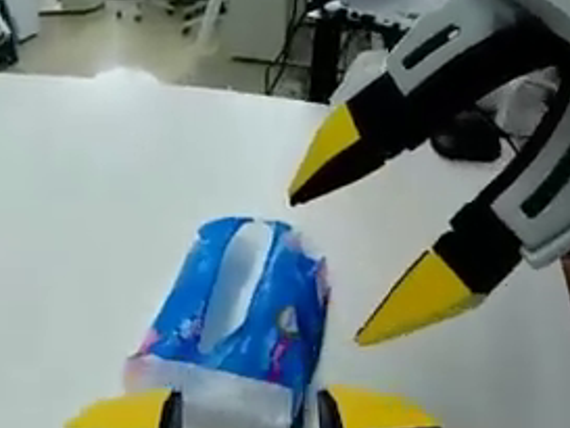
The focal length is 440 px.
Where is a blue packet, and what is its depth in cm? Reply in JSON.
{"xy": [245, 376], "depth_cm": 21.0}
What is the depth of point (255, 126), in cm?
52.0
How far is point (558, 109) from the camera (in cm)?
11.1
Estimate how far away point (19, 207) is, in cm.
39.0
